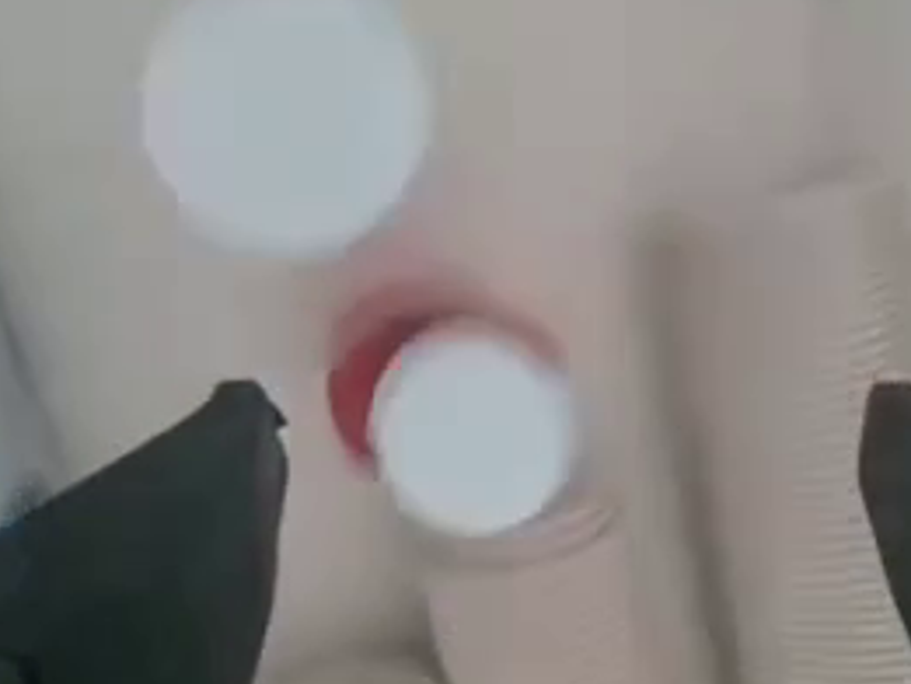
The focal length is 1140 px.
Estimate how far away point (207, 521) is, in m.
0.09
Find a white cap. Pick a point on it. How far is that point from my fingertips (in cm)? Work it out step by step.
Where the fingertips would meet: pixel (567, 463), depth ≈ 10.9 cm
White cap: pixel (284, 102), depth ≈ 17.0 cm
Forward = object depth - fingertip depth = 17.0 - 10.9 = 6.1 cm
Right of the fingertips ≈ -3.6 cm
Down from the fingertips ≈ -4.4 cm
Distance = √(forward² + right² + down²) = √(6.1² + (-3.6)² + (-4.4)²) = 8.3 cm
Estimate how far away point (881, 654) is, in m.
0.25
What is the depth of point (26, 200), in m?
0.26
